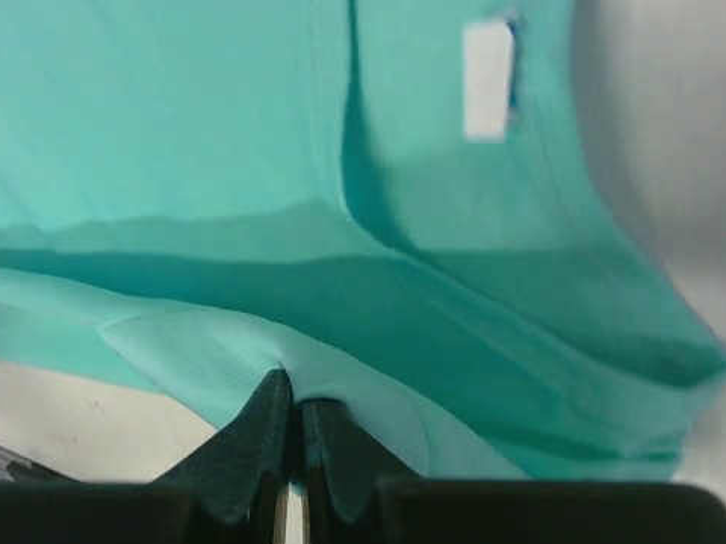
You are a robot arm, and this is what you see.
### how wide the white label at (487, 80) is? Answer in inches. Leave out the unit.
0.5

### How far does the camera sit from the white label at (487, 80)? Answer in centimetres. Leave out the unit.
14.6

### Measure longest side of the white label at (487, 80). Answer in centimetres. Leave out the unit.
2.9

